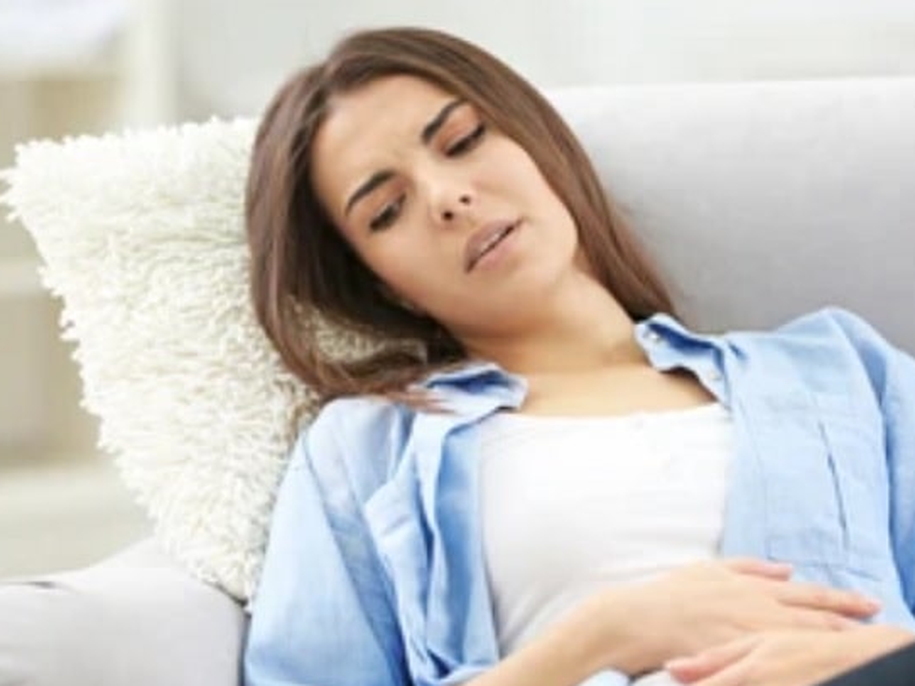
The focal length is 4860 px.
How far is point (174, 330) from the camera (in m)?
3.019
